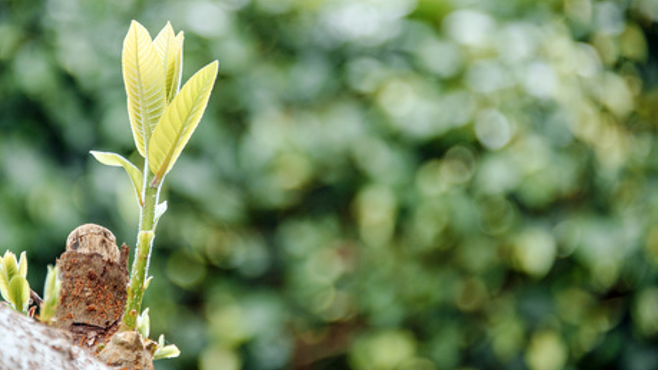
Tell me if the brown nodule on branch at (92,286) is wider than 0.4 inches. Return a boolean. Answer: True
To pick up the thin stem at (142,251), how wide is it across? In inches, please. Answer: 0.2
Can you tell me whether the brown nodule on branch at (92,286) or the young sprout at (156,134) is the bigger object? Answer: young sprout
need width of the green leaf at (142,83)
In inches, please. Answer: 0.6
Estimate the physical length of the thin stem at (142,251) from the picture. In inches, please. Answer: 2.3
